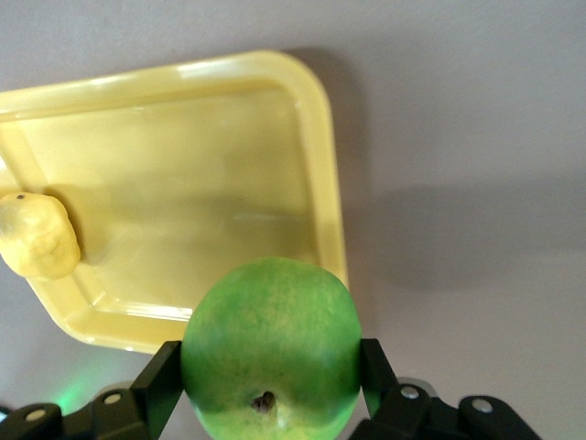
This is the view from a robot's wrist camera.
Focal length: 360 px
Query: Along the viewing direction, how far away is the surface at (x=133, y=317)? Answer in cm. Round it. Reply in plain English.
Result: In camera coordinates, the surface at (x=133, y=317) has a depth of 39 centimeters.
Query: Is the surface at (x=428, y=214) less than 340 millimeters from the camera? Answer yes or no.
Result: yes
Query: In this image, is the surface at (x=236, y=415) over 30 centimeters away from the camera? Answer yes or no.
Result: no
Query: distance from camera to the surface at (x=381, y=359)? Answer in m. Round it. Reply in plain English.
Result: Relative to the camera, the surface at (x=381, y=359) sits at a depth of 0.13 meters.
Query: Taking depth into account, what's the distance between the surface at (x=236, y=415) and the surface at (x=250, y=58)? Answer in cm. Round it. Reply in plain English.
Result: The distance of the surface at (x=236, y=415) from the surface at (x=250, y=58) is about 17 centimeters.
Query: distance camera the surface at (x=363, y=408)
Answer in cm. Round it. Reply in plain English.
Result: The camera sees the surface at (x=363, y=408) at a depth of 36 centimeters.
